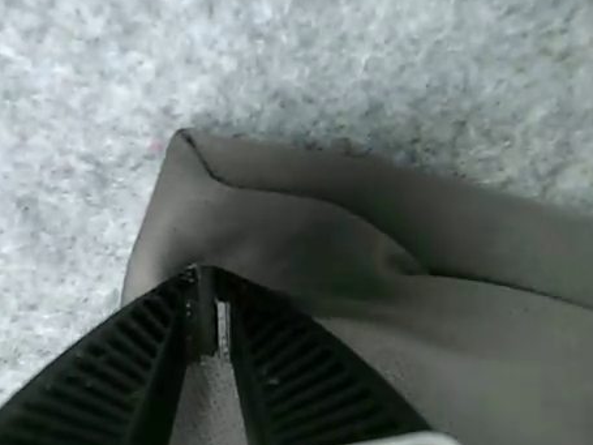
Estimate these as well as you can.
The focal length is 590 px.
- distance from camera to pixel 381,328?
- It's 0.124 m away.
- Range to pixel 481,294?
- About 0.121 m from the camera.
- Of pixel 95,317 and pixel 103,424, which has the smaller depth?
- The nearer one is pixel 103,424.
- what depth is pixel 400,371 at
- 0.129 m.
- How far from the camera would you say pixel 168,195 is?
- Approximately 0.110 m.
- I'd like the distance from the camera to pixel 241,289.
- 0.116 m.
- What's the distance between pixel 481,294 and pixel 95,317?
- It's about 0.080 m.
